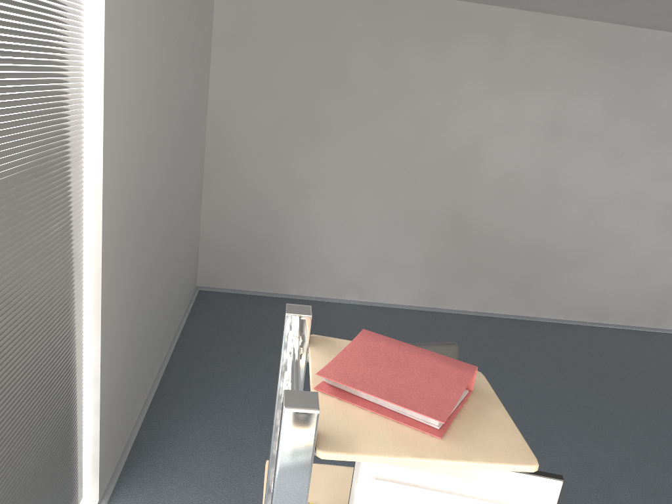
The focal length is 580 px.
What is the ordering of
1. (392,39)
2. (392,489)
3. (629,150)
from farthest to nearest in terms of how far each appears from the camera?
(629,150)
(392,39)
(392,489)

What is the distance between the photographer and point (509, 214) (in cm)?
585

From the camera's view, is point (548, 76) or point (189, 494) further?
point (548, 76)

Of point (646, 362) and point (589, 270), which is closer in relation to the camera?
point (646, 362)

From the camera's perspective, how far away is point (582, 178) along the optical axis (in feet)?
19.0

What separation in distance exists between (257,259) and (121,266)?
2.95m

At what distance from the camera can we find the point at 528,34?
17.6 feet

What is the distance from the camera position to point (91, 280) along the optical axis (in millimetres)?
2549

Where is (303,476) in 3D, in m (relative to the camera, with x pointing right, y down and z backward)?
(-0.07, 0.46, -1.18)

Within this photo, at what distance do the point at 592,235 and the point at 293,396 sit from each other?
5547mm

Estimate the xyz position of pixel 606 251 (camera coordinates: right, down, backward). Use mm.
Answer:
(2814, -10, -6050)

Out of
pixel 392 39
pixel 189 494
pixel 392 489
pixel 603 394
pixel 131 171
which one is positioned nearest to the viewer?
pixel 392 489

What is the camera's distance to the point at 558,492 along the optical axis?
4.71 feet

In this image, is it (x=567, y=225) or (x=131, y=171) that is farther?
(x=567, y=225)

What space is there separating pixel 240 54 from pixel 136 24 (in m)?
2.63

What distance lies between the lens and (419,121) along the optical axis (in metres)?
5.52

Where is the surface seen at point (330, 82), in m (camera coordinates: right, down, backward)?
(-0.05, -1.56, -5.36)

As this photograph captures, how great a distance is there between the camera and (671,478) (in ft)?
12.4

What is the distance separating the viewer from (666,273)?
6.18m

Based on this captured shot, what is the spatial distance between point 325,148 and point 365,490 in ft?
14.3

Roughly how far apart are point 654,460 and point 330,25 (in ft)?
14.0

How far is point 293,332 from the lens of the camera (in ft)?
5.24

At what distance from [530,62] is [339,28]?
181 cm
